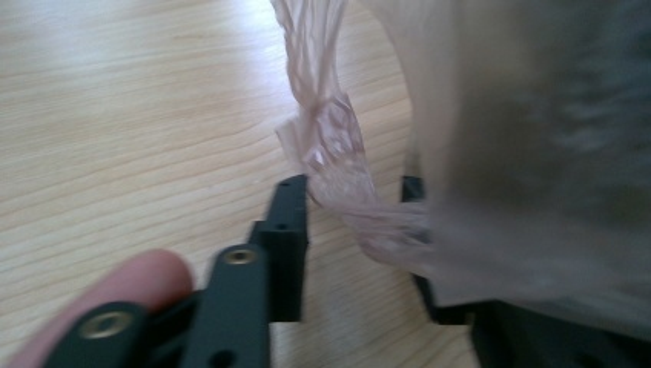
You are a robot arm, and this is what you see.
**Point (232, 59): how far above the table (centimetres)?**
0.0 cm

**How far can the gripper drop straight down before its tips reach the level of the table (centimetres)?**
1.7 cm

